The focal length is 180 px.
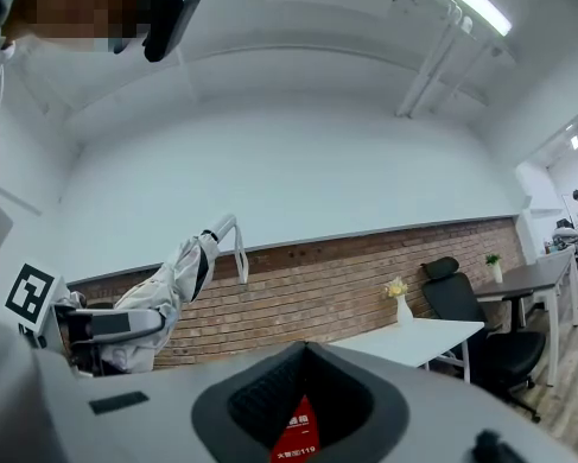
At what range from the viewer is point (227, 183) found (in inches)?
48.65

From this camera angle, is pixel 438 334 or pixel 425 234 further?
pixel 425 234

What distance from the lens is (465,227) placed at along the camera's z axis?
4.564 feet

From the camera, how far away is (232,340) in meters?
0.987

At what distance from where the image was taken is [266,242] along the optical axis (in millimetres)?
1088

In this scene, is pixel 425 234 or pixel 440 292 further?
pixel 425 234

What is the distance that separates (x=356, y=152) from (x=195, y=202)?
1.304 metres

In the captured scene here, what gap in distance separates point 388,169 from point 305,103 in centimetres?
103.0

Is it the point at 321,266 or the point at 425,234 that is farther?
the point at 425,234

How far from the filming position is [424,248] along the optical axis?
1272 mm

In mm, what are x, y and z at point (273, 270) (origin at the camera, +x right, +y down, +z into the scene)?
(-104, 253, 1165)

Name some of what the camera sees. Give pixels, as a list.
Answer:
- red sign (293, 439)

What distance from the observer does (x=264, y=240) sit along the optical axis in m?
1.093

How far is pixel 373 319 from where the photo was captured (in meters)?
1.053

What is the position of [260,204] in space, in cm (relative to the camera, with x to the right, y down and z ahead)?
(-18.6, -17.6, 118.2)

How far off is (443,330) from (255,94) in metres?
2.436

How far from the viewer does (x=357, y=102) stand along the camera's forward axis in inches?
67.64

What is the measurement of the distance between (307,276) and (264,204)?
552 mm
